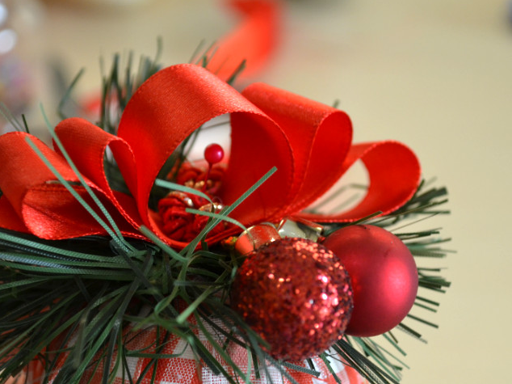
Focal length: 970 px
Input: Which lies at the greater depth: the red glitter ornament ball at 294,297 or point 167,221?
Output: point 167,221
Input: Depth of the red satin ribbon bow at 164,129 from the viewer, in centimeters? Roughly is fine.
Output: 21
Input: How far away does point 178,76 sit from the point where this was shot, in centimeters? Roughly is fine.
Output: 22
Input: Need depth of point 21,172 from the camera. Use centimeters. Roughly is fine.
Output: 20
Input: How far off is point 296,291 from whoever took this picture, in centimeters? Roughly is fine.
Output: 20
Input: What's the spatial distance between the red satin ribbon bow at 164,129 and the red glitter ornament ball at 294,297, in centimeters? Roughly is fine.
Output: 5
